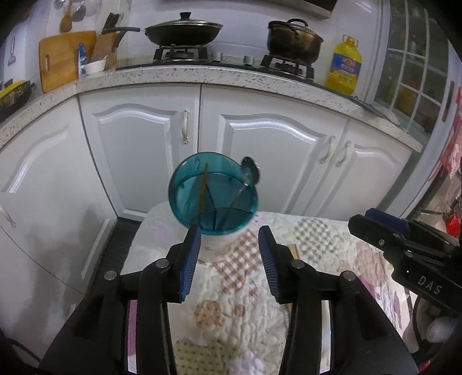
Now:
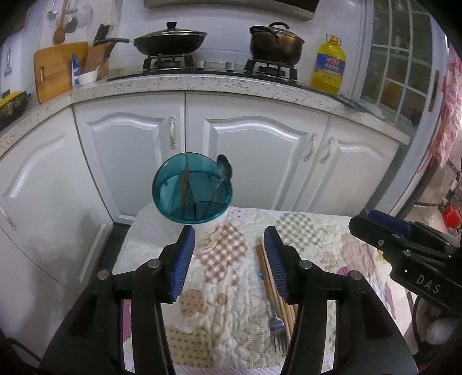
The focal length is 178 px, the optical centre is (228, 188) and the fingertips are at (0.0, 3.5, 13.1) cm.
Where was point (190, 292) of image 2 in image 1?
[206, 303]
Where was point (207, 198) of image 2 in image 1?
[228, 203]
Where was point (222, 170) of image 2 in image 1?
[248, 175]
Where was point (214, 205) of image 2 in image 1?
[235, 212]
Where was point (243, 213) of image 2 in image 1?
[260, 217]
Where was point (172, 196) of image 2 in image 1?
[188, 198]
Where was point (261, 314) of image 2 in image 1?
[279, 325]
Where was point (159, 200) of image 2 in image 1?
[176, 204]
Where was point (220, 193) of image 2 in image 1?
[244, 199]
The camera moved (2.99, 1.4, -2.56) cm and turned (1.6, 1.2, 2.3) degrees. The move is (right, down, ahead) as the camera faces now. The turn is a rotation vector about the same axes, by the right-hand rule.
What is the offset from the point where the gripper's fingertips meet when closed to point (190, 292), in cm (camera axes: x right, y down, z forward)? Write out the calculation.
Same point in image 1: (206, 303)
Lens distortion: too large to triangulate
Estimated depth ≈ 24.9 cm
Right of the camera ≈ -6.2 cm
Down from the camera ≈ 16.9 cm
From the fingertips = (right, down, depth) - fingertips = (-6.2, 16.9, 24.9) - (0.0, 3.5, 13.1) = (-6.2, 13.4, 11.8) cm
Between the fingers? no
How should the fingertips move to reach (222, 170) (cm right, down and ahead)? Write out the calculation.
Same point in image 1: (248, 175)
Lens distortion: small
Corrected for the turn = (248, 175) rotated by (-1.6, -1.2, -2.3) degrees = (244, 179)
Shift in x = 244 - 222 = 22 px
Pixels from centre = 244 - 228 = 16 px
Depth = (focal length · move right - pixels from centre · move ahead) / shift = (178 · 2.99 - 16 · (-2.56)) / 22 = (532.22 - (-40.96)) / 22 = 573.18 / 22 = 26.1 cm
Right of the camera = (x - centre x) · depth / focal length = (222 - 228) · 26.1 / 178 = -0.9 cm
Down from the camera = (y - centre y) · depth / focal length = (170 - 188) · 26.1 / 178 = -2.6 cm
From the fingertips = (right, down, depth) - fingertips = (-0.9, -2.6, 26.1) - (0.0, 3.5, 13.1) = (-0.9, -6.1, 13.0) cm
Between the fingers? no
